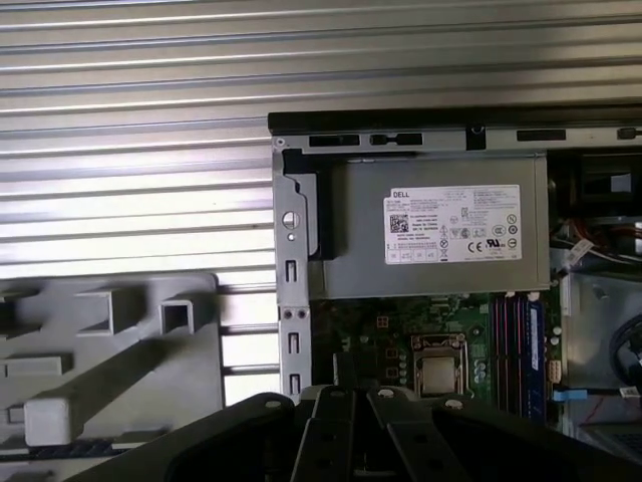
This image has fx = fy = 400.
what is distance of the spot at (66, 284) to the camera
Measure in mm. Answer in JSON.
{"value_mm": 375}
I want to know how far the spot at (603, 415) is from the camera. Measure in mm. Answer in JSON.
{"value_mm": 387}
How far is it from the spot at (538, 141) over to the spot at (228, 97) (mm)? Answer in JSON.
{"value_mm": 275}
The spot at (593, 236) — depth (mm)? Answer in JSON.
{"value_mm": 341}
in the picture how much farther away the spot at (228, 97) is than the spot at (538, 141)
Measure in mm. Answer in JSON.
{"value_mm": 162}
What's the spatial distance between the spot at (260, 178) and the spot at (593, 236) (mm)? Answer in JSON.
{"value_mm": 302}
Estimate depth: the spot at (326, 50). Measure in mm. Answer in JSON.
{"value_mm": 372}
